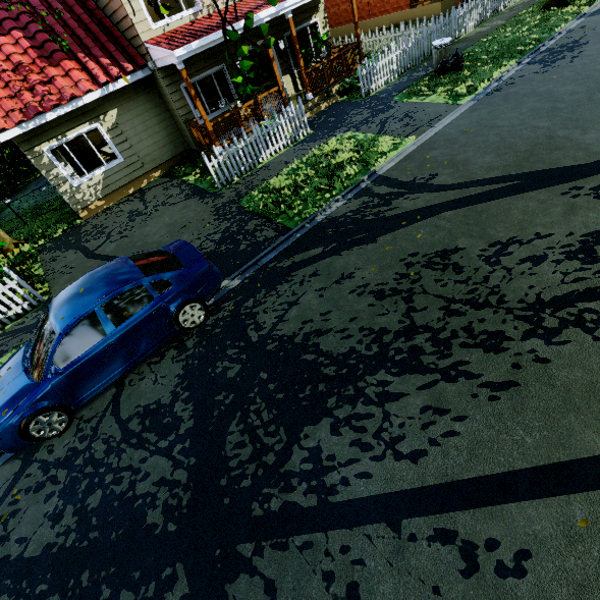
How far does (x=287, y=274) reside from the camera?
21.4 ft

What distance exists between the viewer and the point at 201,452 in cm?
438

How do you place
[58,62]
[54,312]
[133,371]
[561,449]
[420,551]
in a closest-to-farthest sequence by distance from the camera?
[420,551]
[561,449]
[54,312]
[133,371]
[58,62]

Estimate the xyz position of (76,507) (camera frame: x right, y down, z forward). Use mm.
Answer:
(-2984, 2781, 4392)

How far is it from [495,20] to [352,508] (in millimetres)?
20381

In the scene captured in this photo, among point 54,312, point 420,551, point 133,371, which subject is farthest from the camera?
point 133,371

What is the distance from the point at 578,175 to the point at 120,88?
1363 cm

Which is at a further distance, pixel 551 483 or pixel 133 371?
pixel 133 371

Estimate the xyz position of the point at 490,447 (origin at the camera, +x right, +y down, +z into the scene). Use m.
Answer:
(2.00, 1.55, 3.41)

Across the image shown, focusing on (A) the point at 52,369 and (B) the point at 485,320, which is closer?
(B) the point at 485,320

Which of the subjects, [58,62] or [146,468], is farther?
[58,62]

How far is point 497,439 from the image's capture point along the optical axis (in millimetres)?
3442

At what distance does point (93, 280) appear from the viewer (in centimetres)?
563

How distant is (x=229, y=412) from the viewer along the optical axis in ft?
15.4

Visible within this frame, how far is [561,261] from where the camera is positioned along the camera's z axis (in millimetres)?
4744

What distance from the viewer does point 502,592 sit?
268cm

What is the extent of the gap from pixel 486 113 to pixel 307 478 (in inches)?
395

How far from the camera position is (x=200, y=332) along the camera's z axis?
6122mm

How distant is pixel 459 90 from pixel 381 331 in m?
9.88

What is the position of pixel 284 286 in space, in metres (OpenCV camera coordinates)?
(-0.29, -0.26, 6.29)

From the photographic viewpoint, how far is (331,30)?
23394 millimetres

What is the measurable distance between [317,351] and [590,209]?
197 inches

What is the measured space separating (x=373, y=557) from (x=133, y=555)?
8.91ft
